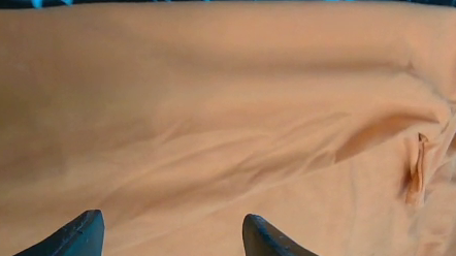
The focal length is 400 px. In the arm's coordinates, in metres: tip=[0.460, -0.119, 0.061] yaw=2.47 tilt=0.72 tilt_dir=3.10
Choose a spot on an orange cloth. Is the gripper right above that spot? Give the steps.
Orange cloth: pixel (339, 122)
Where the gripper would land: (121, 180)
Error right in the picture ≈ 0.158 m
Error up in the picture ≈ -0.005 m, after correcting for the viewing angle (in raw pixels, the point is above the landing spot)
Picture right, in the arm's axes = (cos(yaw), sin(yaw)) = (cos(2.47), sin(2.47)) = (-0.783, 0.622)
Picture up, in the arm's axes = (-sin(yaw), cos(yaw)) = (-0.622, -0.783)
Move = error right · picture right + error up · picture up = 0.158 · (-0.783, 0.622) + (-0.005) · (-0.622, -0.783) = (-0.121, 0.102) m
New position = tip + move = (0.460, -0.119) + (-0.121, 0.102) = (0.339, -0.017) m
Length of the move = √((-0.121)² + 0.102²) = 0.158 m
Lined up (within 0.02 m)? 0.158 ≥ 0.02, so no
